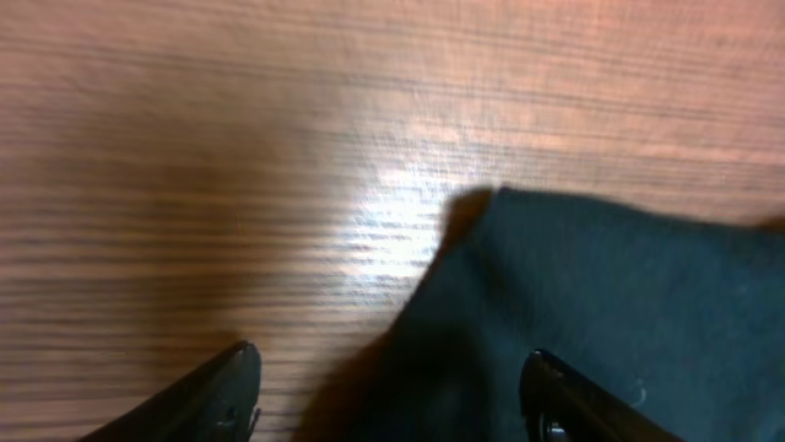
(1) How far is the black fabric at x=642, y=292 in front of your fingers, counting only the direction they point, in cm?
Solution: ~3.6 cm.
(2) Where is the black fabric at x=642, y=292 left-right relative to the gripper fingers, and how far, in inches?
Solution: 3.2 in right.
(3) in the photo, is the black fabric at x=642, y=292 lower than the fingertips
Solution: No.
